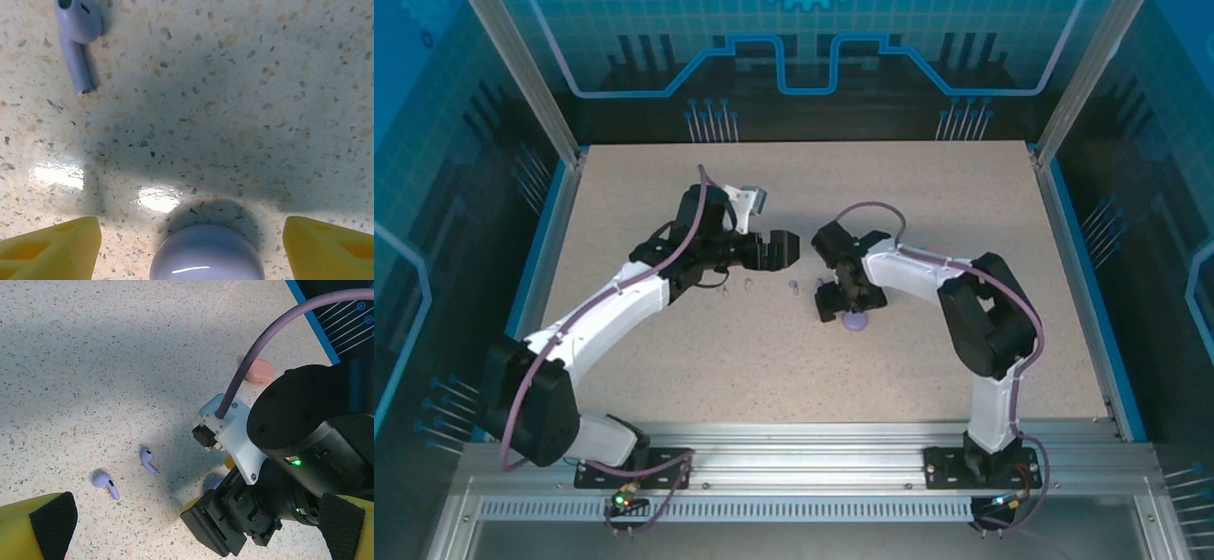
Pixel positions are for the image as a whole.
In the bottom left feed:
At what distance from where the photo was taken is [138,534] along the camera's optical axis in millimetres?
270

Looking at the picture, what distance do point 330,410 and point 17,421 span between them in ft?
0.877

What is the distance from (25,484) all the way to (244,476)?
199mm

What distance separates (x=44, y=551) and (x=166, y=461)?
233 millimetres

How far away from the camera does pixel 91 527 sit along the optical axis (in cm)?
25.2

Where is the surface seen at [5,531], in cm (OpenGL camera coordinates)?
(-4.8, -3.0, -6.9)

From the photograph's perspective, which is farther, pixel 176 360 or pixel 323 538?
pixel 323 538

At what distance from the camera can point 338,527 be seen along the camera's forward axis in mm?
82

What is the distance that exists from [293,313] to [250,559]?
0.294m

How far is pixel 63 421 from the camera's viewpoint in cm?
27.0

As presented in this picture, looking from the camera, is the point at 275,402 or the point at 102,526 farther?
the point at 102,526

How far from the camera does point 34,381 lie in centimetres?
26.9

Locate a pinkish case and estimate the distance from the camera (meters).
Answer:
[258, 370], 0.420 meters

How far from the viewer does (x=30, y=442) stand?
0.250 meters

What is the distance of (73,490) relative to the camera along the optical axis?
0.255 meters

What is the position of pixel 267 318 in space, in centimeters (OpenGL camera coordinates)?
(16.8, 21.4, -52.3)

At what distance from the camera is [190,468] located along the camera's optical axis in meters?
0.325

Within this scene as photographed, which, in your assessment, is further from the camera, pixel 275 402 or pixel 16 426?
pixel 16 426
